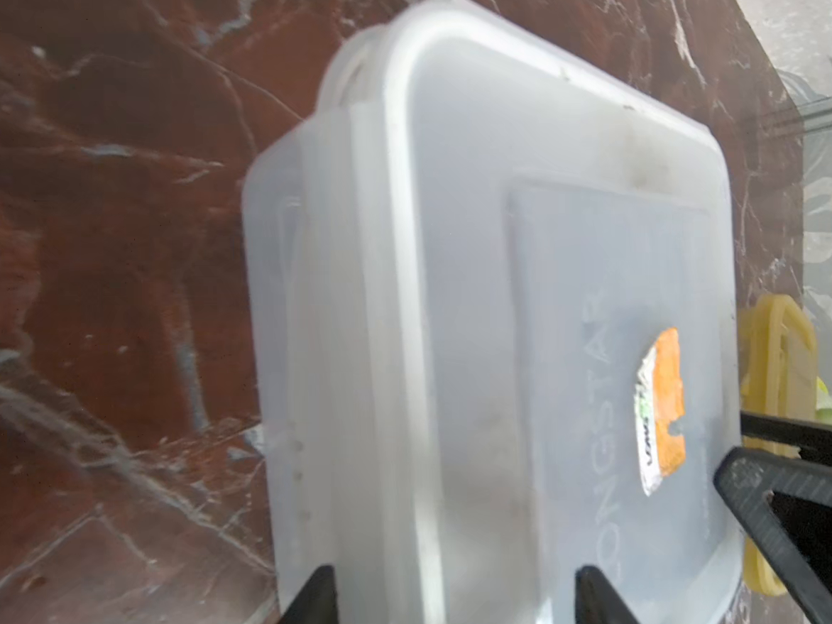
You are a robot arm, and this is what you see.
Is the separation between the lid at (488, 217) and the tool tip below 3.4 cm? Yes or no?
No
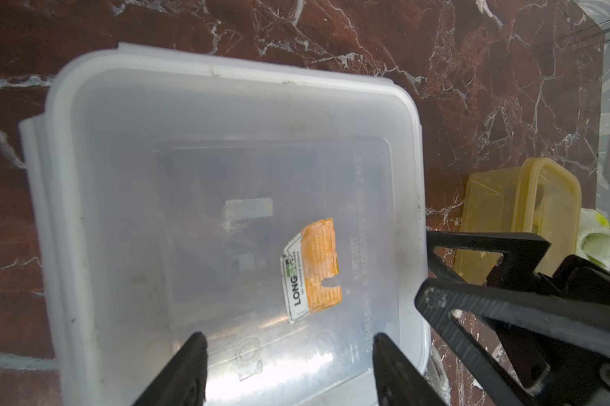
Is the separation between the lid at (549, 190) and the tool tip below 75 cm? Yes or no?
Yes
